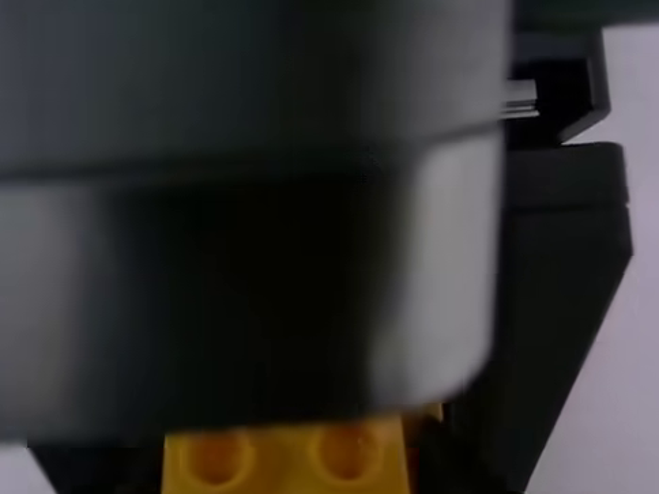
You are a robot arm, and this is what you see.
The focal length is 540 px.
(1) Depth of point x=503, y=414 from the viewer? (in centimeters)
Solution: 7.9 cm
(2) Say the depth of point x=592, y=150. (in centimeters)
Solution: 7.0 cm
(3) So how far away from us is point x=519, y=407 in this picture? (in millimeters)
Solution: 79 mm
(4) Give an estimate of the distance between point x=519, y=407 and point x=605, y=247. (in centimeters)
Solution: 2.6 cm
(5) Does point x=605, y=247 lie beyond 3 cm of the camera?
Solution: yes
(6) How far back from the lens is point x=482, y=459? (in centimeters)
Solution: 7.7 cm
